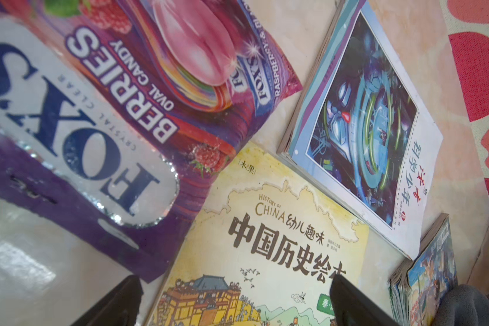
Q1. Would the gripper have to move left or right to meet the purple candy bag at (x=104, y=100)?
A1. Left.

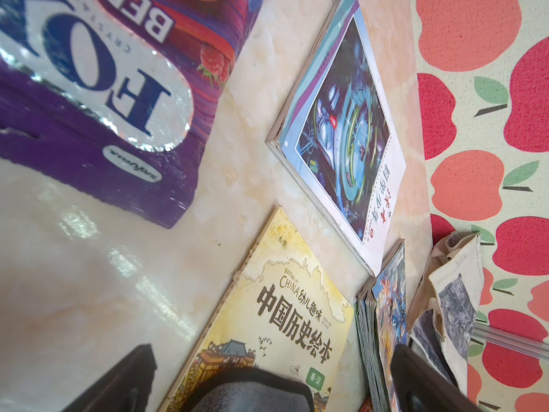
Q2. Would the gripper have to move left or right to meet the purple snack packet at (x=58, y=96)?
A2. Left.

